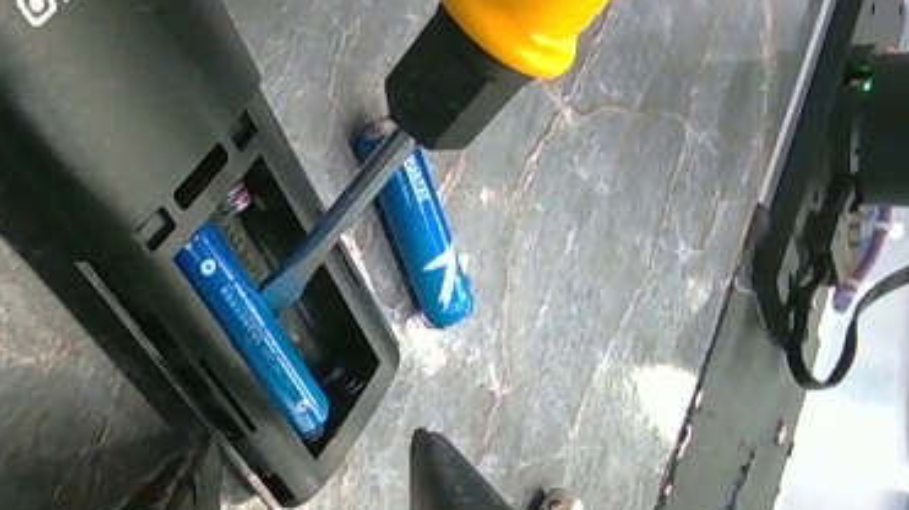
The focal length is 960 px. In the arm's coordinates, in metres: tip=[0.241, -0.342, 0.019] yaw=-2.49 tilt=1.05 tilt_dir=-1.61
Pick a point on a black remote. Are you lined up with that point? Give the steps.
Black remote: at (13, 62)
Where the gripper would land, going straight down: (288, 452)
Gap right in the picture ≈ -0.050 m
Gap up in the picture ≈ 0.055 m
Picture right, in the arm's axes = (cos(yaw), sin(yaw)) = (cos(-2.49), sin(-2.49)) = (-0.795, -0.606)
Picture up, in the arm's axes = (-sin(yaw), cos(yaw)) = (0.606, -0.795)
Move = gap right · picture right + gap up · picture up = -0.050 · (-0.795, -0.606) + 0.055 · (0.606, -0.795) = (0.073, -0.013) m
New position = tip + move = (0.241, -0.342) + (0.073, -0.013) = (0.314, -0.355) m
Length of the move = √(0.073² + (-0.013)²) = 0.074 m
Lined up (within 0.02 m)? 0.074 ≥ 0.02, so no
